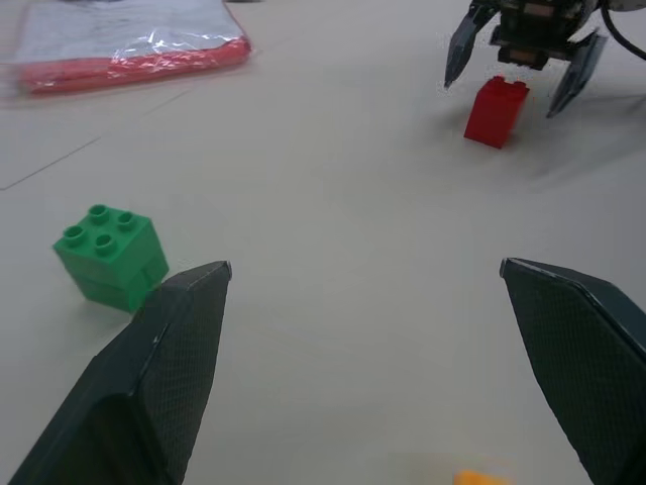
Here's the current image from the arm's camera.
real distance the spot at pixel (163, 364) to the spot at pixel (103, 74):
37.5 cm.
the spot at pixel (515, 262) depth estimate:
9.7 cm.
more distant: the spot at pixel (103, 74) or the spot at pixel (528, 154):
The spot at pixel (103, 74).
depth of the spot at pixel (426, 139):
29.0 cm.
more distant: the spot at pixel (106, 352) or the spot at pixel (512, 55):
The spot at pixel (512, 55).
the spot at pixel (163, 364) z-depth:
6.3 cm.
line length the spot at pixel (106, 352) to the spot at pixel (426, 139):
26.9 cm.
